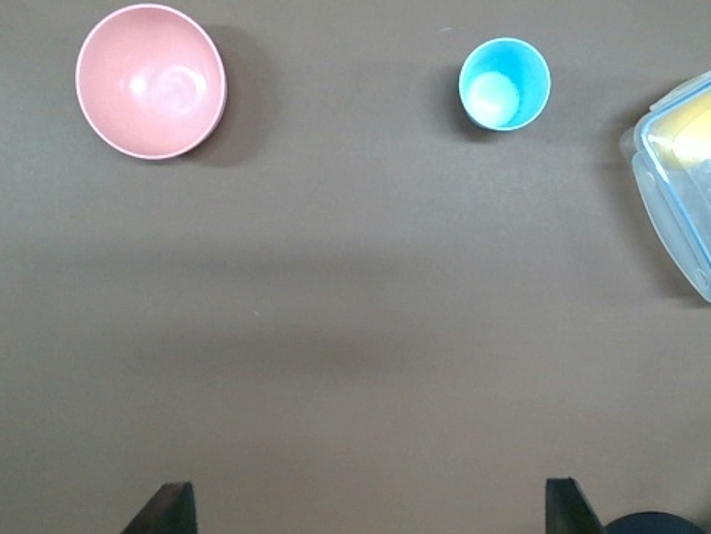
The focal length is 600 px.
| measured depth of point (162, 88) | 59.0 centimeters |
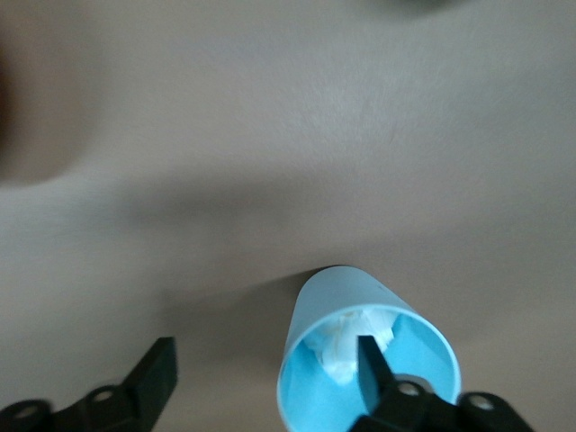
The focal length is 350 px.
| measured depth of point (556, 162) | 20.9 centimeters |
